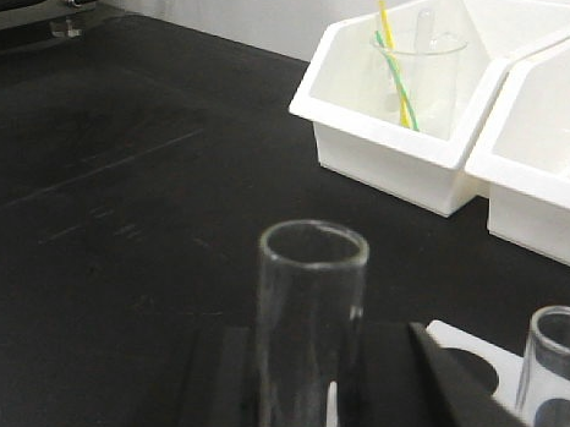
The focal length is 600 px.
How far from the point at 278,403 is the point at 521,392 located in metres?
0.145

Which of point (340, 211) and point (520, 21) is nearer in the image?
point (340, 211)

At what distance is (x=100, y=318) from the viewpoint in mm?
395

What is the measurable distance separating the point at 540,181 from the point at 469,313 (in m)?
0.095

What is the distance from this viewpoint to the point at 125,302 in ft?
1.340

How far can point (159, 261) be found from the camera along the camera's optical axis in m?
0.451

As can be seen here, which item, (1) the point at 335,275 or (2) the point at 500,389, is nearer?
(1) the point at 335,275

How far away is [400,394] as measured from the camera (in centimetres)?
9.2

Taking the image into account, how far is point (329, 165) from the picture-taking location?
20.62 inches

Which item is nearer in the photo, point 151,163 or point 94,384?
point 94,384

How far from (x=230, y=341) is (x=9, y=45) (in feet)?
2.822

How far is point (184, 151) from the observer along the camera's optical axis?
0.619m

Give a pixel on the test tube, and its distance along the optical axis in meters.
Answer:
(311, 337), 0.101 meters

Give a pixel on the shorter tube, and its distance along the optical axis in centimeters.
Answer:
(560, 381), 19.9 centimeters

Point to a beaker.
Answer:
(412,80)

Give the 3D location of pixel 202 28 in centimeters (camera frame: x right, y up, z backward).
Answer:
(-12.5, 28.0, -92.3)

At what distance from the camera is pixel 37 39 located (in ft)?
2.850

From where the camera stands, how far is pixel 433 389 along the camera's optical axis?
88 mm

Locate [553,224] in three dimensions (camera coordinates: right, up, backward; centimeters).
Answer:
(17.2, -0.7, -38.7)

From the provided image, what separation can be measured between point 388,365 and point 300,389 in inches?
0.61
